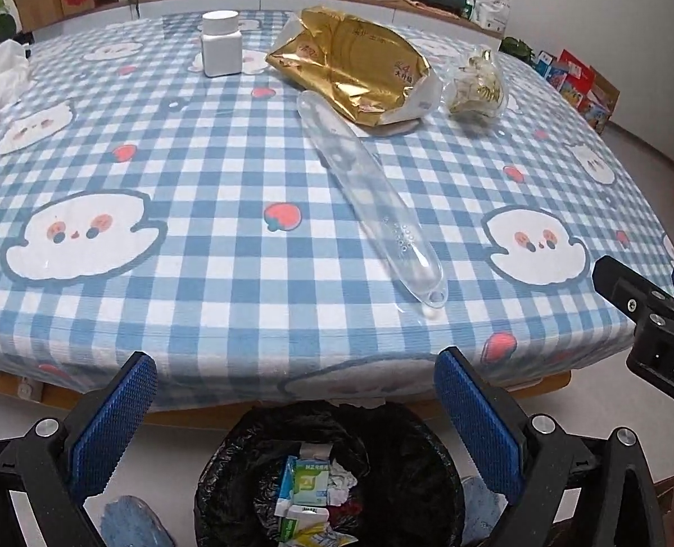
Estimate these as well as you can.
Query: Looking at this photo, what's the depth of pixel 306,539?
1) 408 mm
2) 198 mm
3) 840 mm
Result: 1)
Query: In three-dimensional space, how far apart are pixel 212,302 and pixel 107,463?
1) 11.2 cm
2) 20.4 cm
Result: 1)
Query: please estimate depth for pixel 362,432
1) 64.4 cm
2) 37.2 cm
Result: 2)
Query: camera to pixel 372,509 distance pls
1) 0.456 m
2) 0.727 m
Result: 1)
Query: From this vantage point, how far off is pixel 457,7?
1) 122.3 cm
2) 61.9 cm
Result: 1)
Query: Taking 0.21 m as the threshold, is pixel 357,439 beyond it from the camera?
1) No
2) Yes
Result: 2)
